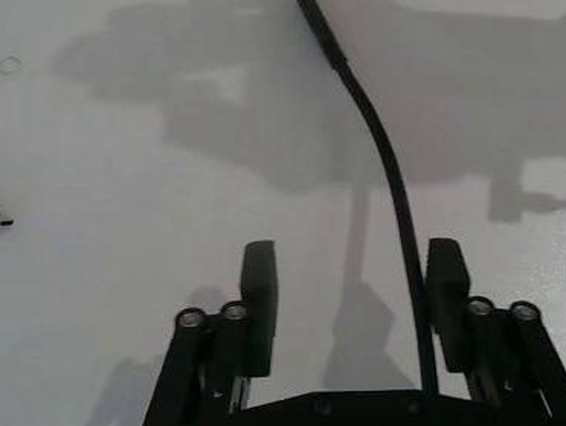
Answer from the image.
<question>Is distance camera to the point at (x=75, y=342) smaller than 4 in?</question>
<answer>no</answer>
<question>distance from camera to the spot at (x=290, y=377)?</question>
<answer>around 7.8 in</answer>
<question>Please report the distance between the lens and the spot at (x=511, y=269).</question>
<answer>around 8.0 in</answer>
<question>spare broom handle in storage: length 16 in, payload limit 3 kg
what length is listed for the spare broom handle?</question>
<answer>16 in</answer>
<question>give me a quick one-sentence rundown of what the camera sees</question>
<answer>An open black two-finger gripper is over a pale, shadowed surface, with a thin black cable-like object running up between the fingers from near the right one.</answer>
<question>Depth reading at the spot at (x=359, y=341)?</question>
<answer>around 7.9 in</answer>
